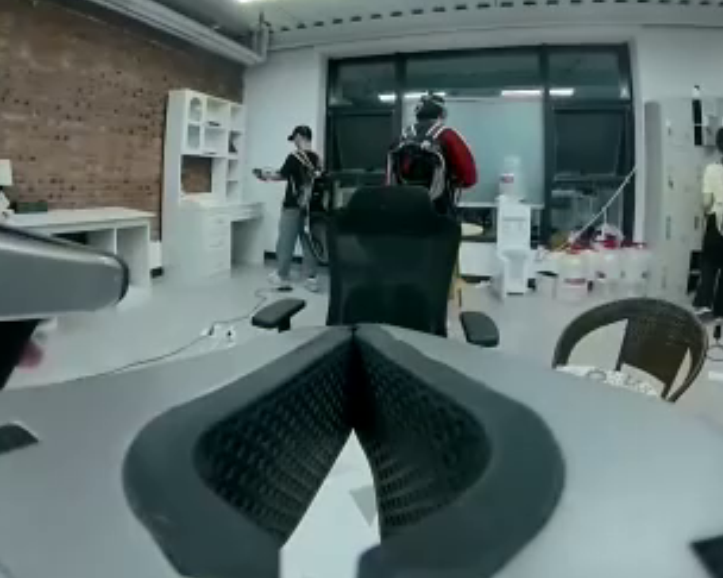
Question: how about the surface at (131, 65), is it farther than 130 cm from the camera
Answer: yep

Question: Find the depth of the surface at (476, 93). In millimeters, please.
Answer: 3399 mm

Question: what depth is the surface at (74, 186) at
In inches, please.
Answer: 98.9 in

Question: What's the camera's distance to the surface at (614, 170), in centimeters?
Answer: 311.9 cm

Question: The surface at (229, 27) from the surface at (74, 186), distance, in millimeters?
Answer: 2614 mm

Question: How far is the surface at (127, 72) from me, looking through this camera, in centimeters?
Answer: 258.9 cm

